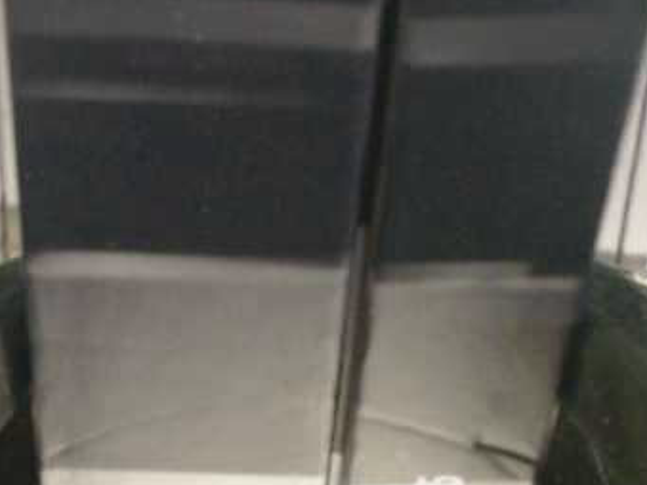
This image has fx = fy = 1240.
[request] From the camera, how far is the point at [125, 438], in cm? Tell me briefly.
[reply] The camera sees the point at [125, 438] at a depth of 12.4 centimetres.
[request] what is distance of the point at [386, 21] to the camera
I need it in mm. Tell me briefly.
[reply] In camera coordinates, the point at [386, 21] has a depth of 98 millimetres.
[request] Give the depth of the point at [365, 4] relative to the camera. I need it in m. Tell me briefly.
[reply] The point at [365, 4] appears at a camera distance of 0.095 metres.
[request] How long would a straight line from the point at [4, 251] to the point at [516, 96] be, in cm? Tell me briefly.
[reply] The distance separating the point at [4, 251] and the point at [516, 96] is roughly 24.4 centimetres.
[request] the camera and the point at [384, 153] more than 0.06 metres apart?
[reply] yes
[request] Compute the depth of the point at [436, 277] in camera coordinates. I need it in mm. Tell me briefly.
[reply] The camera is separated from the point at [436, 277] by 113 millimetres.
